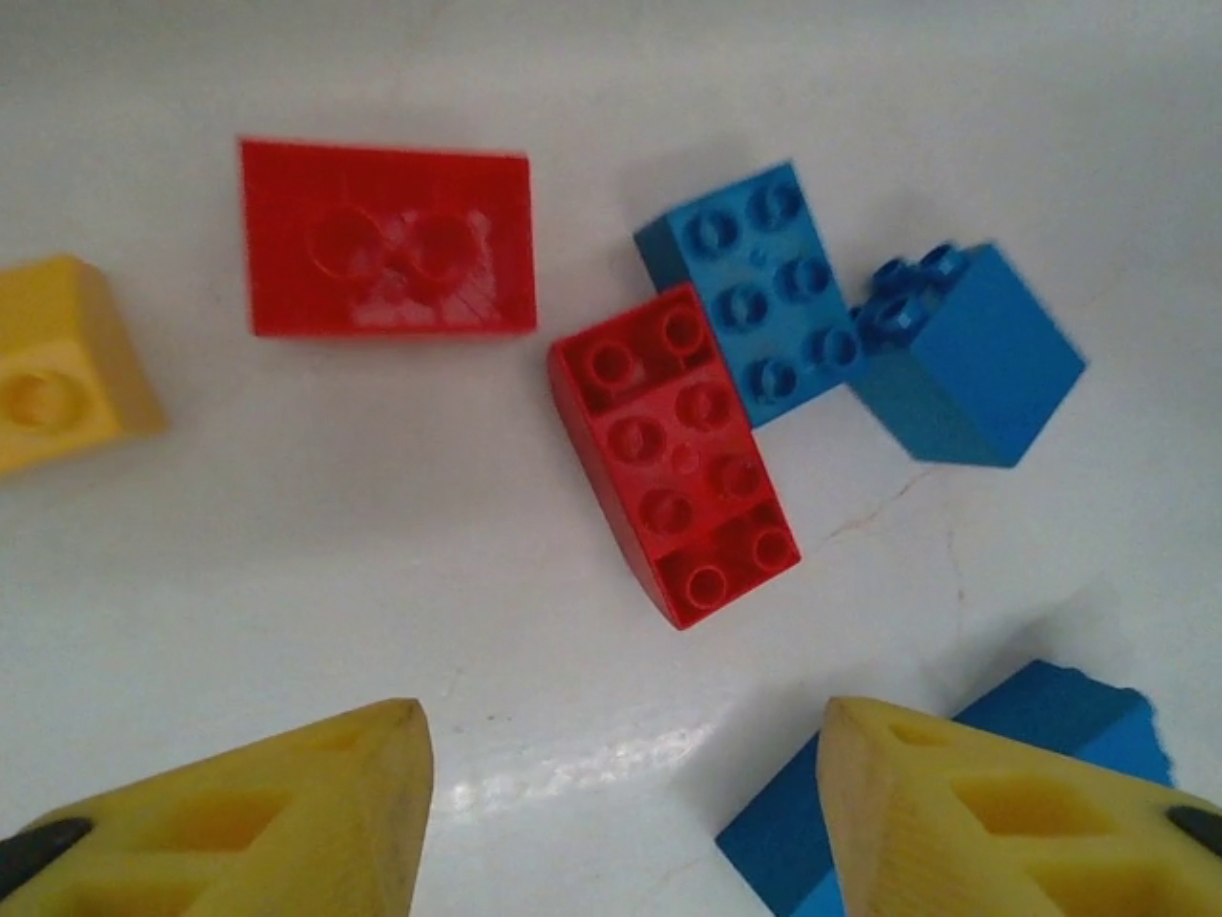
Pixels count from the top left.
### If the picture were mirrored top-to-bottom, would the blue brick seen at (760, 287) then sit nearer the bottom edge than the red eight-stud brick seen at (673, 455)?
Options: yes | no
yes

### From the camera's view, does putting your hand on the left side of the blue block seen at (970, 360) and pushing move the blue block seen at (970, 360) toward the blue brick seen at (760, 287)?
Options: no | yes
no

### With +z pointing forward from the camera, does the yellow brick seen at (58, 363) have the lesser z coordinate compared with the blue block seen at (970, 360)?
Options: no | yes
yes

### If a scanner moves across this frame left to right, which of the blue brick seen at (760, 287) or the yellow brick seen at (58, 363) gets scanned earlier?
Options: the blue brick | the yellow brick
the yellow brick

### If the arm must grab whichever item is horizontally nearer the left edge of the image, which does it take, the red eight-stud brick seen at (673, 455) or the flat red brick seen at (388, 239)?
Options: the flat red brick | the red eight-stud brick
the flat red brick

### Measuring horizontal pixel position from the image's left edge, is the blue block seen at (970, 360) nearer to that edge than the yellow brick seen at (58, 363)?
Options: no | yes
no

